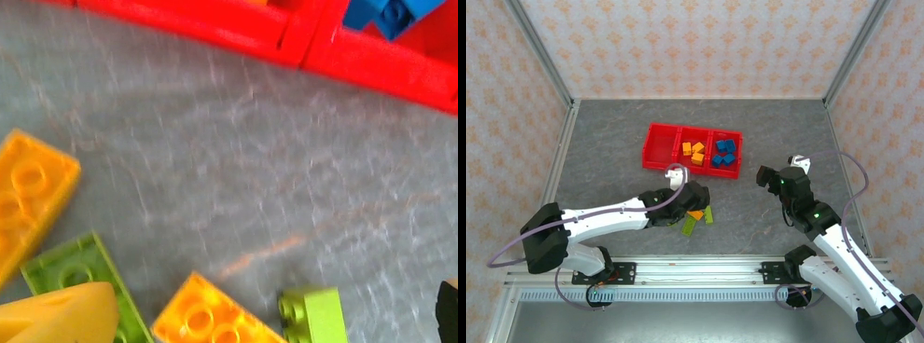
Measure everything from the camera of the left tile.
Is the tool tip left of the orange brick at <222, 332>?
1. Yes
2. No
2
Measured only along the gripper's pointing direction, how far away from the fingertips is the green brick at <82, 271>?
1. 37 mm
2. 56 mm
2
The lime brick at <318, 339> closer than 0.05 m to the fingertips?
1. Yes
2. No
2
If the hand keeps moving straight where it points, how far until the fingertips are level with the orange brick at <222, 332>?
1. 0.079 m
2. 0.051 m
2
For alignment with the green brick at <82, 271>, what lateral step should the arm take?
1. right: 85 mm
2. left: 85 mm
2
